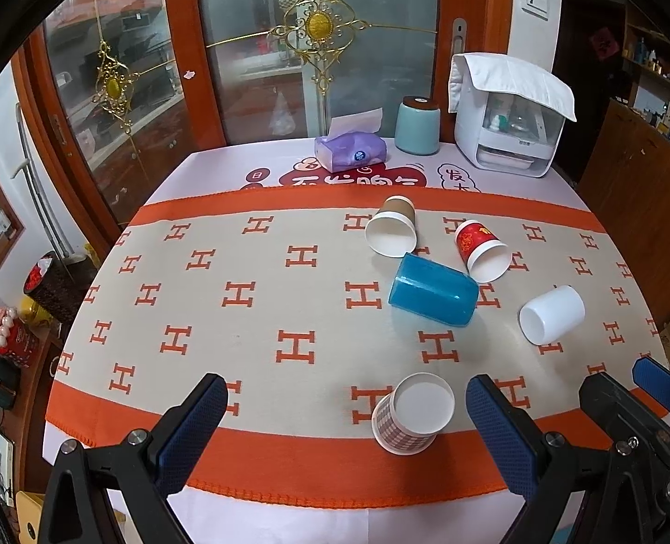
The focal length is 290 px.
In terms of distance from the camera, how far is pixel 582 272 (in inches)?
15.27

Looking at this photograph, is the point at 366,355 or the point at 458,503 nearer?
the point at 458,503

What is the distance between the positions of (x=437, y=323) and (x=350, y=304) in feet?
0.384

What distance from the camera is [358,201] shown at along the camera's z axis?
51.9cm

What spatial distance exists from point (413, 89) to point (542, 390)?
2.494ft

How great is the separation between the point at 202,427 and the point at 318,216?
0.437 meters

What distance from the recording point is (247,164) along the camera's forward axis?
65.4 centimetres

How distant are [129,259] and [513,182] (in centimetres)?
87.3

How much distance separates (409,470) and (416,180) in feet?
1.738

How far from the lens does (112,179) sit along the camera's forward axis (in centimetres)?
109.7

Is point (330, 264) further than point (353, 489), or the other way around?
point (330, 264)

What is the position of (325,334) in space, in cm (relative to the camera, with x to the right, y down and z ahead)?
(-1.2, 7.6, 34.3)

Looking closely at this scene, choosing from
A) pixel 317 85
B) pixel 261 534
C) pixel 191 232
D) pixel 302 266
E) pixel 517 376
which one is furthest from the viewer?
pixel 317 85

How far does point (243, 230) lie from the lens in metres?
0.480

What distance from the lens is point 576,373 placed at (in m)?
0.273

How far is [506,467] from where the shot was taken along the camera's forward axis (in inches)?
2.52

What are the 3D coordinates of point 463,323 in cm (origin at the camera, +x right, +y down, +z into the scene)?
(15.7, 6.0, 32.0)

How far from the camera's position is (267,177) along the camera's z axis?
1.964ft

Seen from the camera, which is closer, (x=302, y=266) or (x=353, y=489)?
(x=353, y=489)

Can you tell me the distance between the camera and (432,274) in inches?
12.73

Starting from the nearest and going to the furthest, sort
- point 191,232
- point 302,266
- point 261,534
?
point 261,534, point 302,266, point 191,232

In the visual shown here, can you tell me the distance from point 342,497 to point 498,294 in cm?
33.7

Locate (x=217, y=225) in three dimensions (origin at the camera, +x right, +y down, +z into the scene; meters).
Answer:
(-0.218, -0.090, 0.497)
